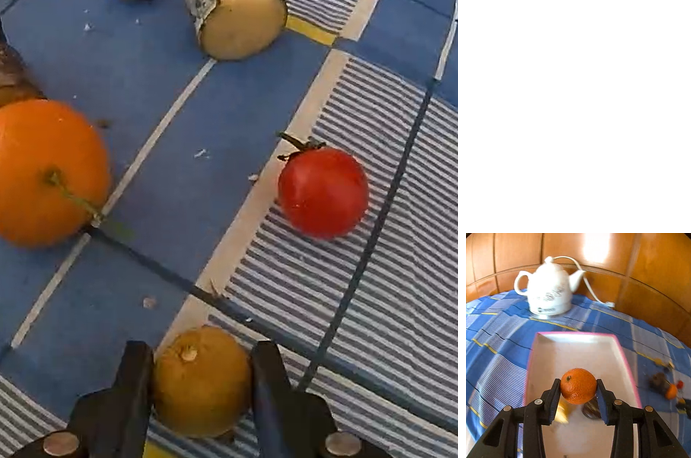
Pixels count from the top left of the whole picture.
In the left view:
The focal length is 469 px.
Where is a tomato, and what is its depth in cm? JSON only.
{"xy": [322, 190], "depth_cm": 12.4}
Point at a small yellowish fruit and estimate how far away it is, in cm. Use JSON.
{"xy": [203, 392], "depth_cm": 10.5}
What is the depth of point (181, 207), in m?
0.143
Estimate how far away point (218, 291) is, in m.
0.134
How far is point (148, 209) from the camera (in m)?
0.143
